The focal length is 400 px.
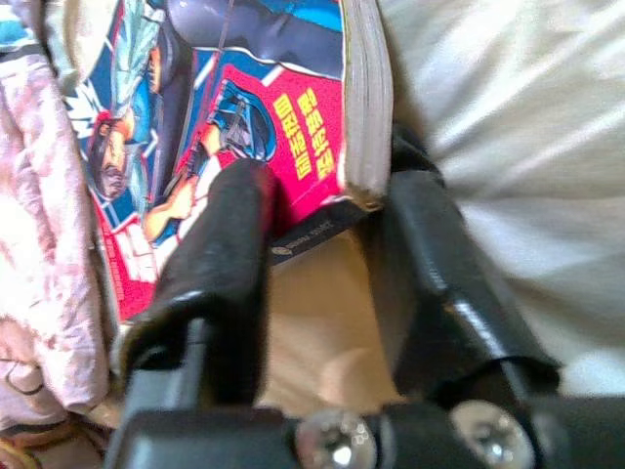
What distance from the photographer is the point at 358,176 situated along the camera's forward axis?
0.075 meters

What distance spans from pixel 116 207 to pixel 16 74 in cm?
20.6

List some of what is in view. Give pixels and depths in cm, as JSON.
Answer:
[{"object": "book", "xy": [283, 88], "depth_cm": 9.7}]

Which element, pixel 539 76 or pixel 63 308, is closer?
pixel 539 76

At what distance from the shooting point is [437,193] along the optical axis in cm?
7.9

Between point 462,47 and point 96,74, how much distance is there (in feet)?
0.831

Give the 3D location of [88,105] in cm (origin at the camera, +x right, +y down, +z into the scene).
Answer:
(-15.6, -8.9, 27.7)

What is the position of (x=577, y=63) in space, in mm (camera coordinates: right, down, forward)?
(46, -28, 66)

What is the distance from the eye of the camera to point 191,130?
0.470ft

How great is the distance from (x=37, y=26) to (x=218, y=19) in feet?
1.027

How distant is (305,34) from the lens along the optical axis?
93 mm

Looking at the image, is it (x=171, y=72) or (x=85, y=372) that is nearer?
(x=171, y=72)

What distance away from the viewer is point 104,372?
279mm

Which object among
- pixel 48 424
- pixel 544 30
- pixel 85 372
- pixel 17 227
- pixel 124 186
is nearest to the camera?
pixel 544 30

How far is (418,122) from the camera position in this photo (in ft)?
0.269

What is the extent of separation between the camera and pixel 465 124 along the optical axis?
0.259 feet

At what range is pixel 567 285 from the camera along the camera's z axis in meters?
0.074

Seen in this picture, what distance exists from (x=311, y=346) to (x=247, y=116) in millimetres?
67
